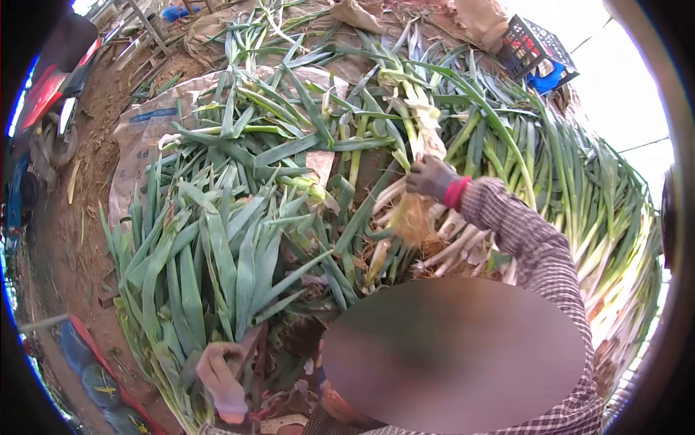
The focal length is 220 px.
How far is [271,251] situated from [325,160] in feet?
1.129

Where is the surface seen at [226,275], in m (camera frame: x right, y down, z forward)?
(-0.196, 0.098, 0.344)

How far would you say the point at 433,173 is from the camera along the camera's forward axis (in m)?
0.417

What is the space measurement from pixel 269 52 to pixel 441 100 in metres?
0.722

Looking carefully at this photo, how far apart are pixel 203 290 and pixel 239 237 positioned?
145 millimetres

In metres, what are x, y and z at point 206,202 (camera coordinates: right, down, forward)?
(-0.246, -0.031, 0.356)

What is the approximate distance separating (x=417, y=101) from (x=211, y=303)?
0.745m

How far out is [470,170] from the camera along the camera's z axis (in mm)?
545

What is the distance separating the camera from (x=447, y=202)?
40.6cm

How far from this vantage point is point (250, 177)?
0.598 m

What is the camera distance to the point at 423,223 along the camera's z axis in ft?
1.415

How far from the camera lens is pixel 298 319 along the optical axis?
0.681 metres

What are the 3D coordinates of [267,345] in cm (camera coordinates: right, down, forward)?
(-24.8, 43.2, 64.6)

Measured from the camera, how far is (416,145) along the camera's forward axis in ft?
1.772

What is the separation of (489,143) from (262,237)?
0.687m

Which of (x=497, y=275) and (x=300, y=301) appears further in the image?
(x=300, y=301)

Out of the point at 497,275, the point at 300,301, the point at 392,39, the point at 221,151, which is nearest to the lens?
the point at 497,275

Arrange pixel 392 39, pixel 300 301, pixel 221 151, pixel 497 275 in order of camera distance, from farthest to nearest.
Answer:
1. pixel 392 39
2. pixel 300 301
3. pixel 221 151
4. pixel 497 275

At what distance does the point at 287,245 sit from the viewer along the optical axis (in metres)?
0.618

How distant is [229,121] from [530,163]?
88.5cm

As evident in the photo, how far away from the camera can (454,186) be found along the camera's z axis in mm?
391

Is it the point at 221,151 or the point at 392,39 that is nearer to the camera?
the point at 221,151

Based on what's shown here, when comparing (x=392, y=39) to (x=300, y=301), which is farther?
(x=392, y=39)
